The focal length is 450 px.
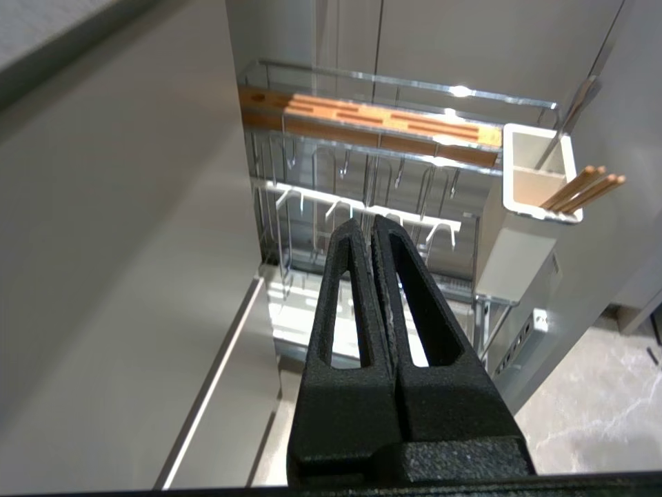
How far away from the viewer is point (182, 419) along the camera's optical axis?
413 millimetres

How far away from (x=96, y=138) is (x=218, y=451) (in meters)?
0.415

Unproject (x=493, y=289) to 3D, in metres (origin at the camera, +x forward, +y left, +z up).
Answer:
(0.560, -0.197, -0.051)

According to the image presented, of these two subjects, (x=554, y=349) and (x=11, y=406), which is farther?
(x=554, y=349)

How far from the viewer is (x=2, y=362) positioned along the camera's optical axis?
0.646 ft

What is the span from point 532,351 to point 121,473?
1.672ft

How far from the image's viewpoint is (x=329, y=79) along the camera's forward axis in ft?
2.253

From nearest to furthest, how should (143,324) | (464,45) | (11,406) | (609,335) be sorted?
1. (11,406)
2. (143,324)
3. (464,45)
4. (609,335)

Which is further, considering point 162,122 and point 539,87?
point 539,87

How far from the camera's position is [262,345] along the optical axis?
64.7cm

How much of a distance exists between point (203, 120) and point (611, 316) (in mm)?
1078

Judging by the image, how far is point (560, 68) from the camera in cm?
66.2

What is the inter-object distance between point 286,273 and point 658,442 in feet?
2.624

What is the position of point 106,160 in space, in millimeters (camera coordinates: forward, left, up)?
(235, 119, 46)

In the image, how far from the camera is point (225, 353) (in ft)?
1.596

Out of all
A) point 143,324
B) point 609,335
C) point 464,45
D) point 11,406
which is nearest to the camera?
point 11,406

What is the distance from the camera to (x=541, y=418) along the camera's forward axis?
0.900 m

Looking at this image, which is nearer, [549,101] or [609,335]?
[549,101]

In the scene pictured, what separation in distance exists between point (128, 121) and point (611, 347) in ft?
3.592

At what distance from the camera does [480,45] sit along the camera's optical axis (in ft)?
2.186

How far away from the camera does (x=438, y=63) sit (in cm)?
70.0

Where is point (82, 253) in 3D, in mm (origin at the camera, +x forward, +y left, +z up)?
(231, 130, -3)

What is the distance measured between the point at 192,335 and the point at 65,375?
15.3 cm
